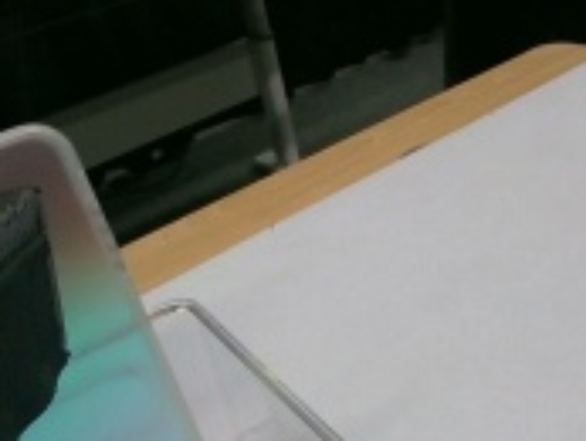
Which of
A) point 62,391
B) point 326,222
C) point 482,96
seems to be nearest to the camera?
point 62,391

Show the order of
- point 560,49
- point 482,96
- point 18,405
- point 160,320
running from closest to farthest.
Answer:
point 18,405 < point 160,320 < point 482,96 < point 560,49

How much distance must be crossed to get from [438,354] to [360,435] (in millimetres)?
57

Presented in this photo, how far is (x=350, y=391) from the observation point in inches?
12.37

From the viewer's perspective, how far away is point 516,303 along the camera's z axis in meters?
0.344

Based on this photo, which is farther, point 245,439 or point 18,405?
point 245,439

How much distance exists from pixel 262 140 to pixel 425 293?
6.336ft

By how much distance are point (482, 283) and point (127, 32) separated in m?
1.656

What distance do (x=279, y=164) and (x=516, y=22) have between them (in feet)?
2.426

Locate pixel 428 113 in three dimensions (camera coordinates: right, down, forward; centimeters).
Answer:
(11.4, -8.8, 60.9)

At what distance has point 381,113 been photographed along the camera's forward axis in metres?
2.269

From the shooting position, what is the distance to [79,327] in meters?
0.243

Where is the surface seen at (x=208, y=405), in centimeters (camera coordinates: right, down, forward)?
(-3.2, 7.1, 28.3)

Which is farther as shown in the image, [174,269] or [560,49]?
[560,49]

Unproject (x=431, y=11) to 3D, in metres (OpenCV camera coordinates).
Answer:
(0.510, -0.757, 2.681)

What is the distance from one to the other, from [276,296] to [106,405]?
150 mm

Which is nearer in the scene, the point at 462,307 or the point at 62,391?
the point at 62,391

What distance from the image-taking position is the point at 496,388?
0.298 metres

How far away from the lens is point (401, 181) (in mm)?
476

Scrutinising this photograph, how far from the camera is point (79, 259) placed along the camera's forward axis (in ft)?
0.790

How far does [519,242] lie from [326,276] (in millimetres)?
105

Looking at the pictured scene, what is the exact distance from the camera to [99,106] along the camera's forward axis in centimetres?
176.7

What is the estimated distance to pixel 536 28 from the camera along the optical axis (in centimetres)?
146.7
